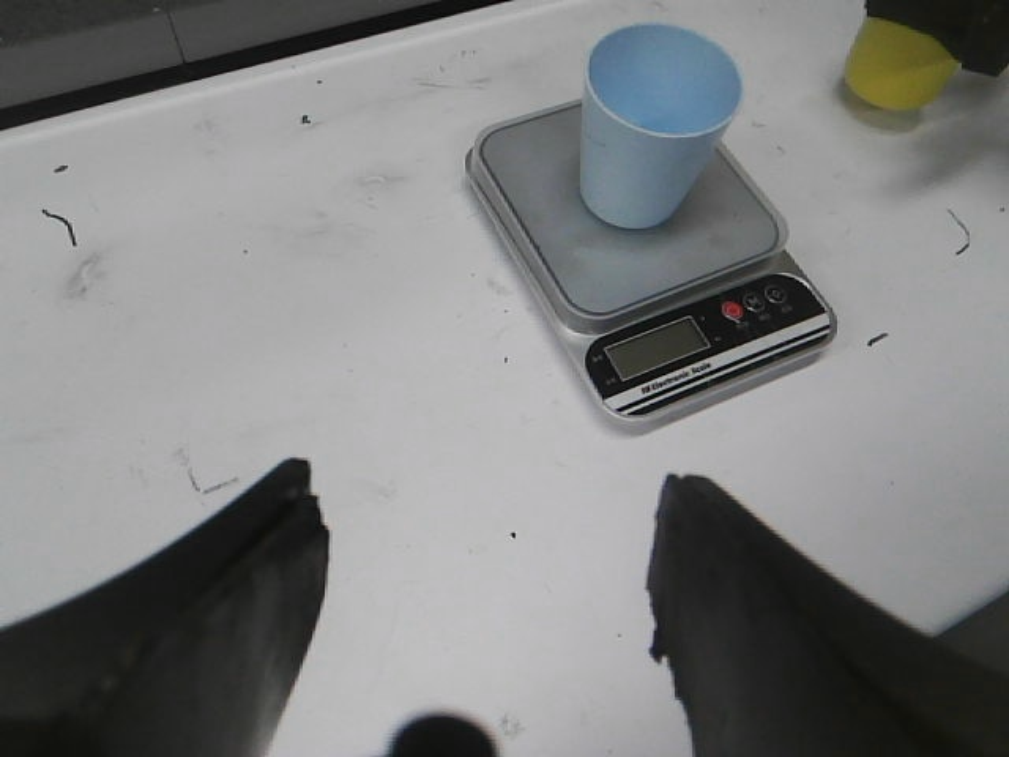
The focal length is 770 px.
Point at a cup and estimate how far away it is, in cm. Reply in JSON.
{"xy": [664, 90], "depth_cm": 40.0}
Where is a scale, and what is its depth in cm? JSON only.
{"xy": [678, 314], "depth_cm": 41.6}
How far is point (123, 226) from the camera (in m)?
0.448
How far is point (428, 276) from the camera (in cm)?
44.5
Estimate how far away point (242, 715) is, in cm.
8.9
